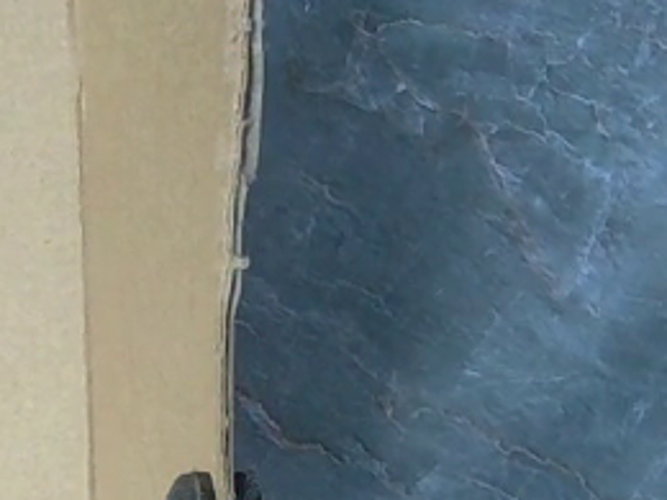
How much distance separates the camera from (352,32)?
253 mm

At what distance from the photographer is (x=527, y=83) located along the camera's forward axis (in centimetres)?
25.4

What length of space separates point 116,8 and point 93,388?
8.8 centimetres

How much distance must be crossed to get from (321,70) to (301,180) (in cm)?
2.7

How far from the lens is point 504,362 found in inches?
10.10

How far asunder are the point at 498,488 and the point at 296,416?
2.18 inches

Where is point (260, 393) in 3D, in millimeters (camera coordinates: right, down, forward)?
(-19, 37, 256)

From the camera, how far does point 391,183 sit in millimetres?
254

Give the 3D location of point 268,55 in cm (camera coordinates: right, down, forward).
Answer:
(-1.6, -4.7, 25.4)

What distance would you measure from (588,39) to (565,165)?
0.030 m

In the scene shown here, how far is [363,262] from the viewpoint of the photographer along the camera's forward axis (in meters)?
0.255

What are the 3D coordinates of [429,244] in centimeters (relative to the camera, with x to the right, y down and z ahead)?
(2.3, -0.1, 25.5)

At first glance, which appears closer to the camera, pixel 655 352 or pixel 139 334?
pixel 139 334

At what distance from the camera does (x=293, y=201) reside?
25.4 centimetres

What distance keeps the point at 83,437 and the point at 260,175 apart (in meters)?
0.079

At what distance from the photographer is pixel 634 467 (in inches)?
10.16

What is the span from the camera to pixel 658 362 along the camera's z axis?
0.257m

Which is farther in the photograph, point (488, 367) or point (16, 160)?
point (488, 367)

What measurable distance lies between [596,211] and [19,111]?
0.463ft

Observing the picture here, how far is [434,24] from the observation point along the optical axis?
0.254m

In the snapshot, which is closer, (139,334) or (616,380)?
(139,334)
